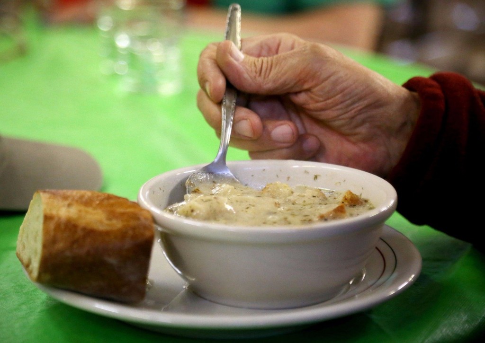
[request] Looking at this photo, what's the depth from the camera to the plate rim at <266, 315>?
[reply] 42.0 cm or so.
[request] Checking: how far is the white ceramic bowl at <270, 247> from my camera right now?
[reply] Roughly 43.9 cm from the viewpoint.
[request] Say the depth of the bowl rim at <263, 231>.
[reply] Its depth is about 43.2 cm.
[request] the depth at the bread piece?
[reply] The camera is 44.0 cm from the bread piece.
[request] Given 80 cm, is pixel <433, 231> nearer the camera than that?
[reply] Yep.
